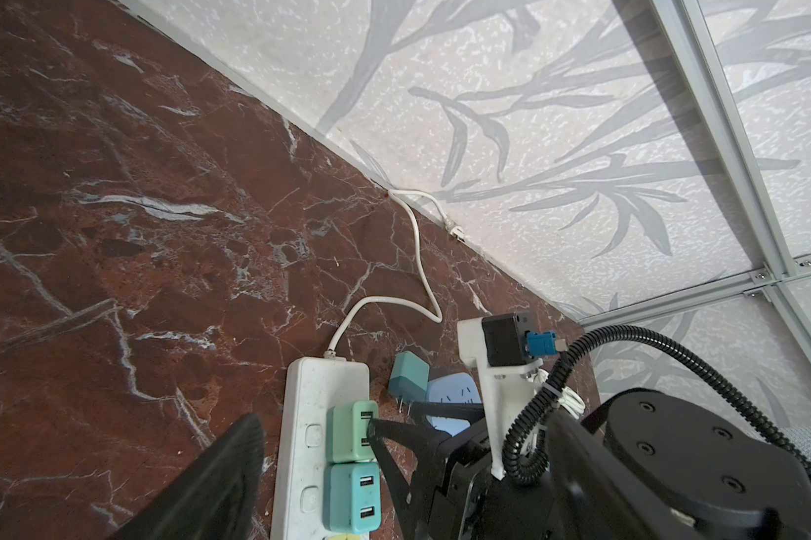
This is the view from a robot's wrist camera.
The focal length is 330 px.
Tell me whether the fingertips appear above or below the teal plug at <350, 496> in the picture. Above
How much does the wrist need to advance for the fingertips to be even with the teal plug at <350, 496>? 3.1 inches
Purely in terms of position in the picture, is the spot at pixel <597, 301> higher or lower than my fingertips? Higher
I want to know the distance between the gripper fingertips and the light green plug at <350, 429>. 7.8 inches
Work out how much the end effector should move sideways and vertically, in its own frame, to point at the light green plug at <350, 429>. Left 1.6 inches; down 6.2 inches
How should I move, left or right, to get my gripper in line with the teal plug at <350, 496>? Left
